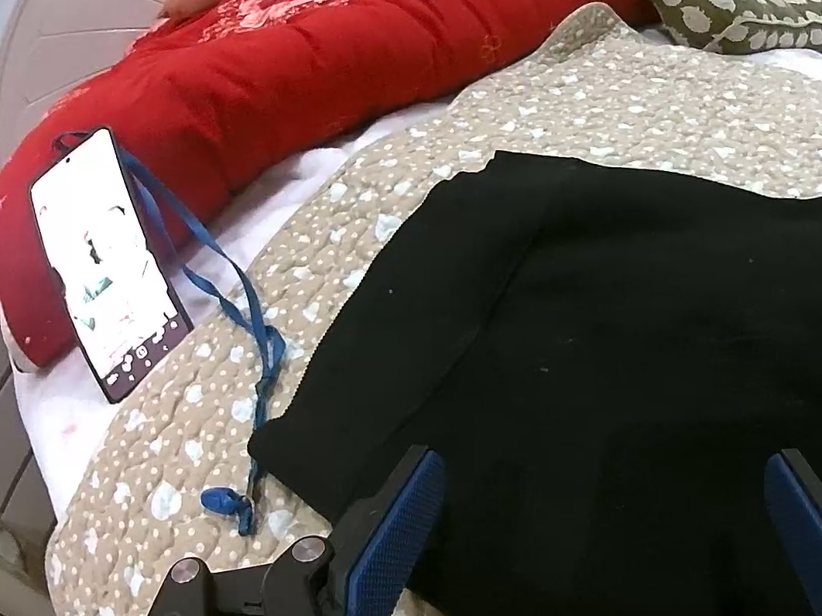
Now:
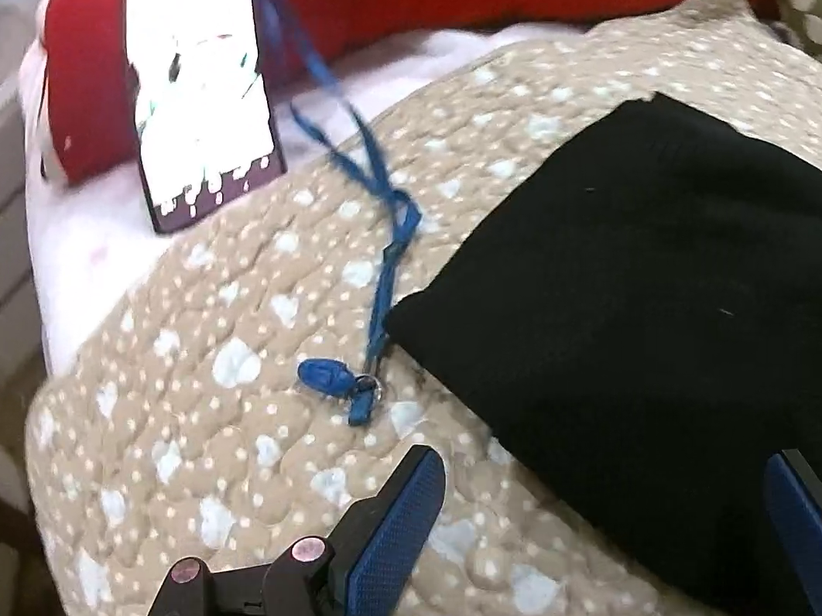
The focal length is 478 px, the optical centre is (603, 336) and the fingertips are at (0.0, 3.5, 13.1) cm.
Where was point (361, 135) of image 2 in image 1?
[241, 281]
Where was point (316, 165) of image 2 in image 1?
[213, 317]
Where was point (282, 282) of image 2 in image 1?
[191, 428]
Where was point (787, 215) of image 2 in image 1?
[635, 240]
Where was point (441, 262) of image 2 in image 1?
[297, 385]
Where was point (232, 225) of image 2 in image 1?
[155, 387]
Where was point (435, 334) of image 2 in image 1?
[291, 452]
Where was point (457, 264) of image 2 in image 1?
[306, 386]
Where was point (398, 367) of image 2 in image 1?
[271, 484]
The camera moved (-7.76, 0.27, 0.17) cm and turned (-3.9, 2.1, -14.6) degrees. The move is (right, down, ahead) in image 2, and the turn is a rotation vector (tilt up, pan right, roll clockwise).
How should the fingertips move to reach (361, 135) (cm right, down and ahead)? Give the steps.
Match in image 1: (241, 281)
Lens distortion: too large to triangulate
Estimated depth ≈ 20.3 cm
Right of the camera ≈ -12.2 cm
Down from the camera ≈ -10.1 cm
From the fingertips = (right, down, depth) - fingertips = (-12.2, -10.1, 20.3) - (0.0, 3.5, 13.1) = (-12.2, -13.6, 7.2) cm
Is that point where the fingertips would close? no
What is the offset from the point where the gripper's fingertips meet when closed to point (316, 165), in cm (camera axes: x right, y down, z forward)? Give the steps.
Match in image 1: (213, 317)
Lens distortion: too large to triangulate
Estimated depth ≈ 18.9 cm
Right of the camera ≈ -13.8 cm
Down from the camera ≈ -8.2 cm
From the fingertips = (right, down, depth) - fingertips = (-13.8, -8.2, 18.9) - (0.0, 3.5, 13.1) = (-13.8, -11.7, 5.8) cm
Is that point where the fingertips would close? no
